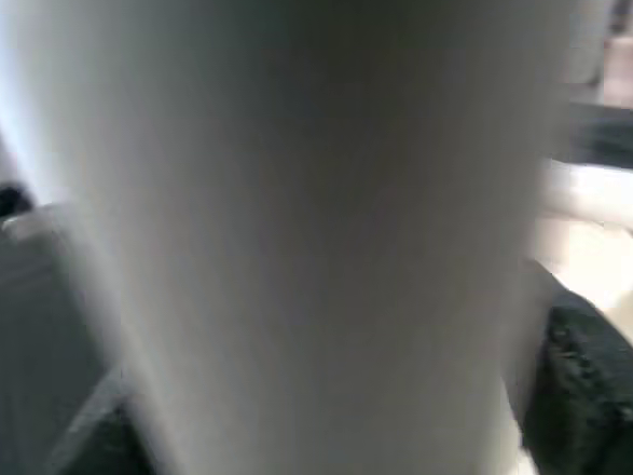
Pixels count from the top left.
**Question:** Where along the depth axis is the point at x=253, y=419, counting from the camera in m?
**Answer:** 0.062 m

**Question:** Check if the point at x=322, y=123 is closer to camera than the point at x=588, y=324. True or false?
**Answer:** true

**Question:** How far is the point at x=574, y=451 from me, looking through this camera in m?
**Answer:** 0.063 m

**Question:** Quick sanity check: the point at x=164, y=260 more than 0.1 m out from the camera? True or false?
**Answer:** false

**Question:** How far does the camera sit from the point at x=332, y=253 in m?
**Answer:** 0.048 m

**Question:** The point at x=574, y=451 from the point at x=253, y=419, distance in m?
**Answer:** 0.047 m

